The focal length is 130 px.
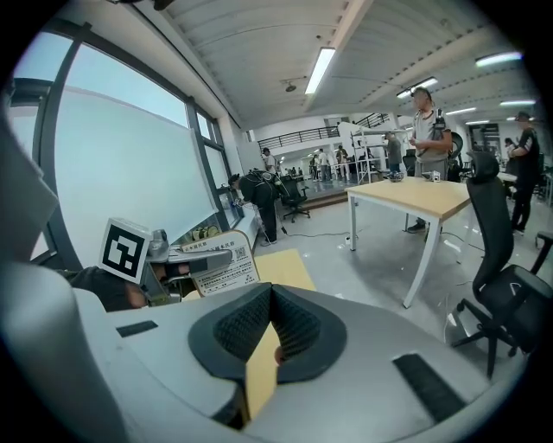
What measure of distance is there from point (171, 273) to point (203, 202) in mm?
1567

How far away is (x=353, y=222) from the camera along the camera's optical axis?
1288 mm

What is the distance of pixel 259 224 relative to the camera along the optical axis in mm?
2619

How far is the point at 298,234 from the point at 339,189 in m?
2.214

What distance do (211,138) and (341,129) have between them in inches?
185.87

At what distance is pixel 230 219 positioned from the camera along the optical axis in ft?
7.187

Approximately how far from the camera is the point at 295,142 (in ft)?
14.253

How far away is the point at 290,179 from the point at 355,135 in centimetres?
243.9

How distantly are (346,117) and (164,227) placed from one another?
21.269 feet

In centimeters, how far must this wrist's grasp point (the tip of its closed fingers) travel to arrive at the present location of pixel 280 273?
32.2

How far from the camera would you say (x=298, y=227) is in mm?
2372

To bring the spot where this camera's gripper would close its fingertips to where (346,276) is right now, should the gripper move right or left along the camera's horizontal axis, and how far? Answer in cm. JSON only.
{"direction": "right", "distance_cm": 72.5}

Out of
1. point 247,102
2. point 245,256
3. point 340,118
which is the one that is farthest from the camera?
point 340,118

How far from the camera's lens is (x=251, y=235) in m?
2.028

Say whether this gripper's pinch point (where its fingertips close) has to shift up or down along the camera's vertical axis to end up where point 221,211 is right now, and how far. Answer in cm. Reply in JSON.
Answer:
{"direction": "up", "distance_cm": 19.1}

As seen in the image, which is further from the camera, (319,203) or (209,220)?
(319,203)

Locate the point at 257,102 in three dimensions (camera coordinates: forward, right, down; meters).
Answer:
(2.272, -0.345, -2.623)

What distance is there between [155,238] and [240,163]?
8.396 feet

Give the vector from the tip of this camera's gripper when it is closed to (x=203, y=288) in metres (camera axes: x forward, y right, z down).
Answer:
(0.082, -0.109, 0.060)

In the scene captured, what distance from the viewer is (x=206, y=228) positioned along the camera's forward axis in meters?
1.173

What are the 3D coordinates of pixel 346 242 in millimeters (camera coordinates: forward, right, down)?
(1583, 975, 285)

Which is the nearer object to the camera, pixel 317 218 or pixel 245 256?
pixel 245 256

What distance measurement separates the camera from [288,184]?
2942mm

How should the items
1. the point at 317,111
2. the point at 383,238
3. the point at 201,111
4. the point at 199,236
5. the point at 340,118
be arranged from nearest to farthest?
the point at 199,236 → the point at 383,238 → the point at 201,111 → the point at 317,111 → the point at 340,118

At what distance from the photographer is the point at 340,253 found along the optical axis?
1.448 meters

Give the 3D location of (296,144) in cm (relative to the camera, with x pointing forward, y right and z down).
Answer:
(435.5, 89.0, -285.5)

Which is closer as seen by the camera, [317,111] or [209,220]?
[209,220]
